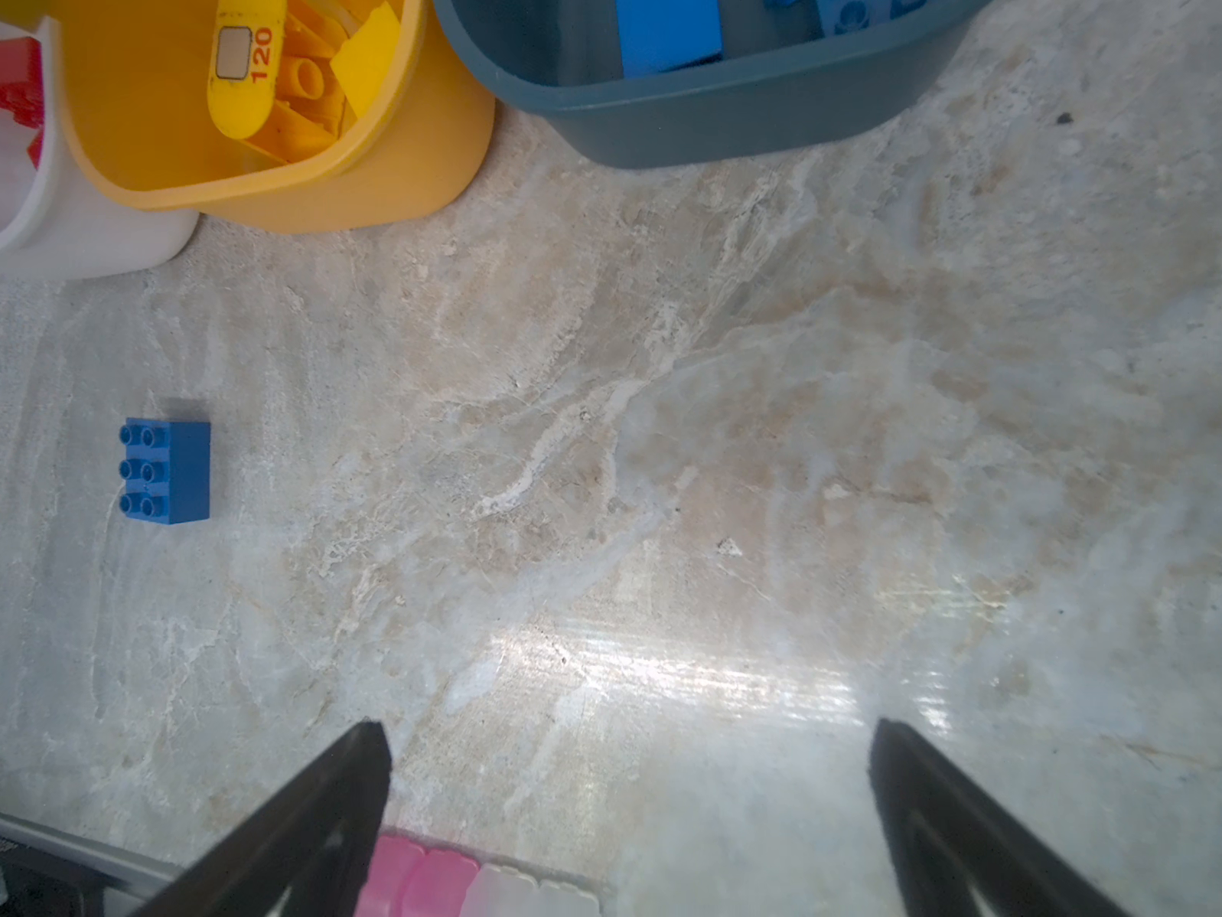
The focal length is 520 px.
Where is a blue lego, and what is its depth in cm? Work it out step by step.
Location: (166, 462)
Edges: (163, 523), (165, 421)
Size in the image = sqrt((165 - 163)**2 + (523 - 421)**2) = 102 px
Physical size ~ 4.7 cm
Depth = focal length * physical size / size in the image = 520 * 4.7 / 102 = 24.0 cm
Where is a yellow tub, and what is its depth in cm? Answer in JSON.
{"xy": [151, 149], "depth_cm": 21.3}
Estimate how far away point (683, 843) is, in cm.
20.4
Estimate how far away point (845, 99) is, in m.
0.144
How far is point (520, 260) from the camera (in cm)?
21.4
